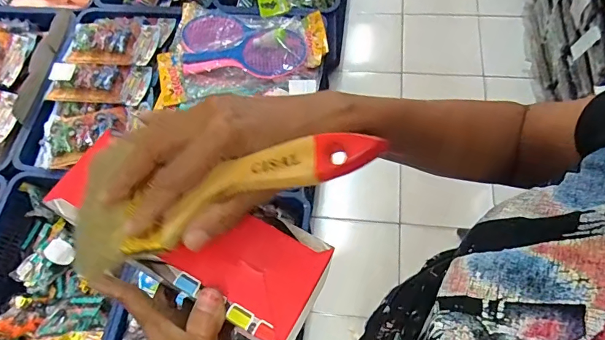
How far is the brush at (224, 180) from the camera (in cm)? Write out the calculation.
Edge pixels: (74, 257), (387, 144)
Physical span parallel to the image plane ≈ 18.5 cm
Apparent span = √((387 - 74)² + (257 - 144)²) = 333 px
Focal length ≈ 420 px
Distance from the camera = focal length × physical span / apparent span = 420 × 18.5 / 333 = 23.3 cm
